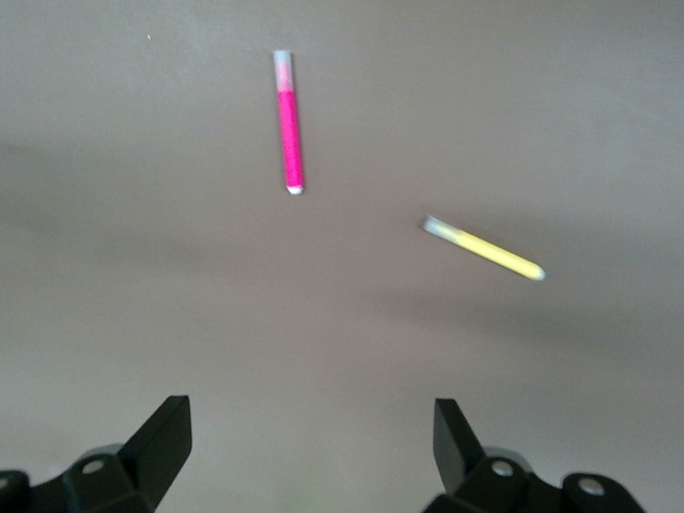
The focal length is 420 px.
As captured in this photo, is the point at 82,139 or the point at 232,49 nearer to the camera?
the point at 232,49

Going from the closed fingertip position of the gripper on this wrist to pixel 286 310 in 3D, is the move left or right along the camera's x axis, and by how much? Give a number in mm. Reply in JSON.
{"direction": "left", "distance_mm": 54}

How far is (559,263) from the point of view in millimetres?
429

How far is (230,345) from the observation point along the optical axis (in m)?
0.48

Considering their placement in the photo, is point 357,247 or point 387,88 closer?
point 387,88

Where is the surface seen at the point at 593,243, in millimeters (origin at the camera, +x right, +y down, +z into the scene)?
(255, -15, 420)

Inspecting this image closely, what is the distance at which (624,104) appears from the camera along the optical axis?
1.244 ft

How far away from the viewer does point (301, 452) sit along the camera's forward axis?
20.70 inches

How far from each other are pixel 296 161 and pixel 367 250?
0.381ft

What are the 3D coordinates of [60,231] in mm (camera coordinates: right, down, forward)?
(-314, -30, 452)

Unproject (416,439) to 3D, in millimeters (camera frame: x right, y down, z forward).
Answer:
(88, 224, 509)

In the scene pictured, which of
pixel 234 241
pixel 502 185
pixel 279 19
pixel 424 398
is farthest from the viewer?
pixel 424 398

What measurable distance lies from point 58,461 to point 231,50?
57.5cm

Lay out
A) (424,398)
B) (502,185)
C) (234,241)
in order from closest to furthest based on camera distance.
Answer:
(502,185)
(234,241)
(424,398)

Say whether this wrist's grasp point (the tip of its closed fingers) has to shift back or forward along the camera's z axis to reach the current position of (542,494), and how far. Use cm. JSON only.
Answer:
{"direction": "back", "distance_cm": 6.2}

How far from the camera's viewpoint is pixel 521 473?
0.337ft

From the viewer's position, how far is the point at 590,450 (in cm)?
49.7

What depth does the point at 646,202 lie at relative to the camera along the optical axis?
0.40m

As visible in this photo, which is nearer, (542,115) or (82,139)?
(542,115)

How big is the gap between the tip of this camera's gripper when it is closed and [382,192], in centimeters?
28.8

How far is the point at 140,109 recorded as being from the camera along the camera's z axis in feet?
1.34

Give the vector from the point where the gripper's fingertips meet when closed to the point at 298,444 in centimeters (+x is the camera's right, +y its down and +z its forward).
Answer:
(-4.8, 17.6, 35.8)

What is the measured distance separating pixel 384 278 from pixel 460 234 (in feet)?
0.30

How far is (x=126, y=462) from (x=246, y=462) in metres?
0.48

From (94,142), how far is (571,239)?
498mm

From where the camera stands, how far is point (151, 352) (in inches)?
19.39

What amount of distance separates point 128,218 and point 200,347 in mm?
167
